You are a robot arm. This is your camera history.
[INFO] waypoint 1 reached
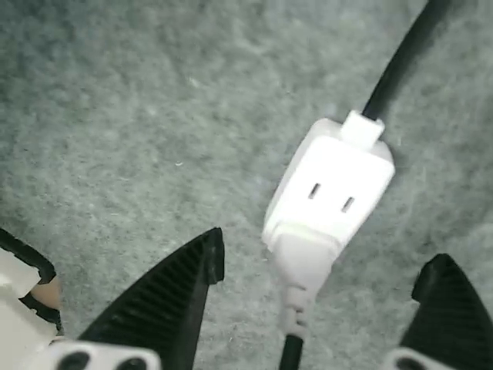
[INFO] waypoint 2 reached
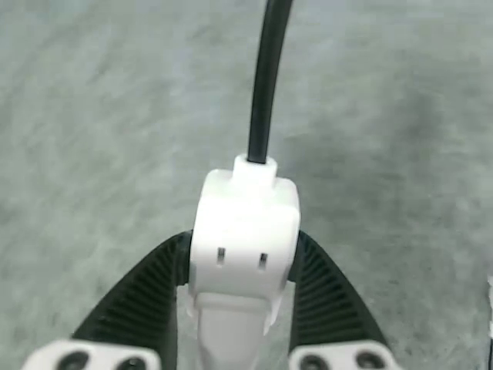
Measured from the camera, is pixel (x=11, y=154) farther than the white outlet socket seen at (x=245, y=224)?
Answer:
Yes.
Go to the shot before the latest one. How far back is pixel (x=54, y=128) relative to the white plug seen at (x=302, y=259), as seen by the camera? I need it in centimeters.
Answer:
3.2 cm.
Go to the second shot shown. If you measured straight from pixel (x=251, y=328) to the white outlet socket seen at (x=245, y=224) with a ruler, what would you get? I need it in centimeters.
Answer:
3.6 cm.
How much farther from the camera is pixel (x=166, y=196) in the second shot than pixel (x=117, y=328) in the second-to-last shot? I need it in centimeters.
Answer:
9.0 cm.
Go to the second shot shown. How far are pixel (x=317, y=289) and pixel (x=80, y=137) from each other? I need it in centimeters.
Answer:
12.6 cm.
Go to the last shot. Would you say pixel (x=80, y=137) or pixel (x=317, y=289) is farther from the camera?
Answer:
Pixel (x=80, y=137).
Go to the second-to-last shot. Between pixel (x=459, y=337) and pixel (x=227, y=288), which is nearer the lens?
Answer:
Pixel (x=459, y=337).
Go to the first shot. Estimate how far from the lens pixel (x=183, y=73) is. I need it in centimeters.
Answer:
12.3 cm.
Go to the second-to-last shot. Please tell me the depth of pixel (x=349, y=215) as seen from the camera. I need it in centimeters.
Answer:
11.5 cm.
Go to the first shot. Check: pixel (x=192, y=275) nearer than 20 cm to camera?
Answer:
Yes.
